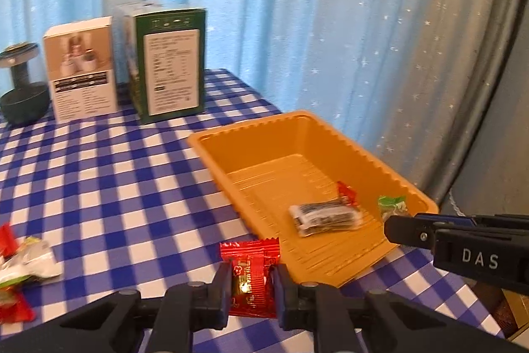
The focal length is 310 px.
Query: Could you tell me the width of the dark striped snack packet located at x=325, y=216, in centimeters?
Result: 3.5 centimeters
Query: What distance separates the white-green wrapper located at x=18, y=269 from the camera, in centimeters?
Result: 25.8 centimeters
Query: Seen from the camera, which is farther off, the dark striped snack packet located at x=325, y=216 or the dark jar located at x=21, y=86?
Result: the dark jar
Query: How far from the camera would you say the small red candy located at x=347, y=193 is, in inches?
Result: 14.6 inches
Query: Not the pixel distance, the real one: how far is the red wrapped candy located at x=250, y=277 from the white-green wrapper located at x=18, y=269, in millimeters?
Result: 278 millimeters
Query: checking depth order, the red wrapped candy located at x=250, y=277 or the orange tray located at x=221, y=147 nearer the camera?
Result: the red wrapped candy
